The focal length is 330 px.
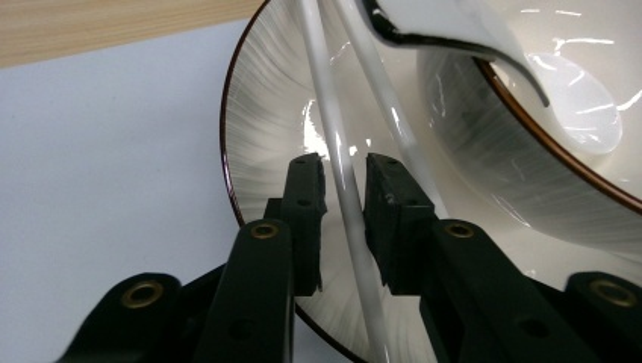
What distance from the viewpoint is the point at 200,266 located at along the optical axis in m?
0.122

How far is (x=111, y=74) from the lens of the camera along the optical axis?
0.143m

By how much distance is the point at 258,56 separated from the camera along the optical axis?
122 mm

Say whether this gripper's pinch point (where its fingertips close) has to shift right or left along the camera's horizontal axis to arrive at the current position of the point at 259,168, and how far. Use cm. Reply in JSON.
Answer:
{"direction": "left", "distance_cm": 3.1}

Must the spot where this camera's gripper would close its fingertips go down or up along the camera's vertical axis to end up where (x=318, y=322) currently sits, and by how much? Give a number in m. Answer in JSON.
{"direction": "down", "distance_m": 0.037}

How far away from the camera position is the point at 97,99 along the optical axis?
0.139m

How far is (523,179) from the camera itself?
0.076 m

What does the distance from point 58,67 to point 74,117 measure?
1.10 inches

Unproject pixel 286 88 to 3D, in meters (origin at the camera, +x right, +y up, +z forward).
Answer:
(-0.014, 0.037, 0.132)

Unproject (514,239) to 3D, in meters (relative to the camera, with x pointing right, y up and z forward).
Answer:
(0.076, -0.023, 0.128)

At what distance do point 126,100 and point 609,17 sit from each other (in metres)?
0.184

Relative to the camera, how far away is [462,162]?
0.307 ft

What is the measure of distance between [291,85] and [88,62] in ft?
0.306

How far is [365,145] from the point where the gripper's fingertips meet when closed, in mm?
25

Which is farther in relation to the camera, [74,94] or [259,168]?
[74,94]

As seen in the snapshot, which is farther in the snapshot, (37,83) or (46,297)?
(37,83)

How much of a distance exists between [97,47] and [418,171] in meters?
0.167

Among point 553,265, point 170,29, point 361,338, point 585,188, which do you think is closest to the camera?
point 585,188

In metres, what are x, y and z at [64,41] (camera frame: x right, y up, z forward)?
(-0.130, 0.071, 0.165)

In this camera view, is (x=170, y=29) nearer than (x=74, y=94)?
No

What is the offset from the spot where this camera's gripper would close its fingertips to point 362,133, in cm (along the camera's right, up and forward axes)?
(0.7, 2.1, 2.0)

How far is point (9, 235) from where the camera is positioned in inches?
4.66

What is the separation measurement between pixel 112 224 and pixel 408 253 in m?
0.109

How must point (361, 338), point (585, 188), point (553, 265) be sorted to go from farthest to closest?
point (553, 265), point (361, 338), point (585, 188)

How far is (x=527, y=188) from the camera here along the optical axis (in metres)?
0.077

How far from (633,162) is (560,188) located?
8.0 centimetres

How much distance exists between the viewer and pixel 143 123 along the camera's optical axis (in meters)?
0.137
